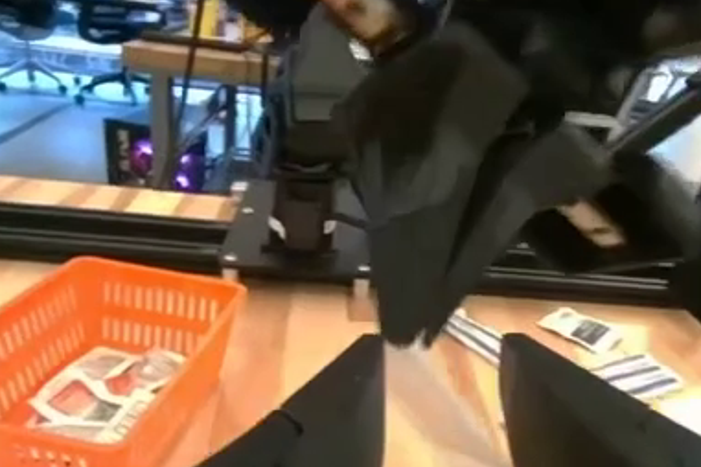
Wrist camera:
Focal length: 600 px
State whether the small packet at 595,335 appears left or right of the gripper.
Right.
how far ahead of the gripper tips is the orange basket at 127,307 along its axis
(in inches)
10.3 in.
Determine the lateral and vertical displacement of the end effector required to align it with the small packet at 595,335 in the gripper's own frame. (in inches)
Right: 6.2 in and down: 6.8 in.
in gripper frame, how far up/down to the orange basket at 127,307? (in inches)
Down: 4.2 in.
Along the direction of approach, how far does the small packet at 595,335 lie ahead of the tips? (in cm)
35.1 cm.
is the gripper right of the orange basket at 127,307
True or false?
True.
